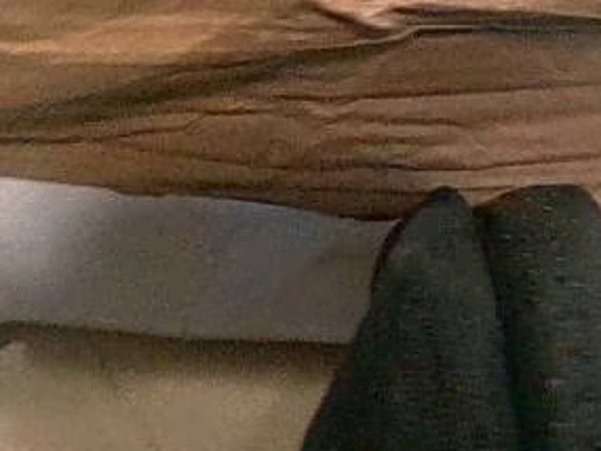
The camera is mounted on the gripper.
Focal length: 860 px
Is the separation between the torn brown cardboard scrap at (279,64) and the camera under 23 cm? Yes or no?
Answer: Yes
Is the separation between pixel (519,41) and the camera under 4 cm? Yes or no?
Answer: No
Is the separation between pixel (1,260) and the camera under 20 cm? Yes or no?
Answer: Yes
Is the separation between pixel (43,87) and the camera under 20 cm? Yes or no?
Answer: Yes
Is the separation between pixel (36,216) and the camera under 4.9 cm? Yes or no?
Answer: No
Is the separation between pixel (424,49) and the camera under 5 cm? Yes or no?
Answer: No
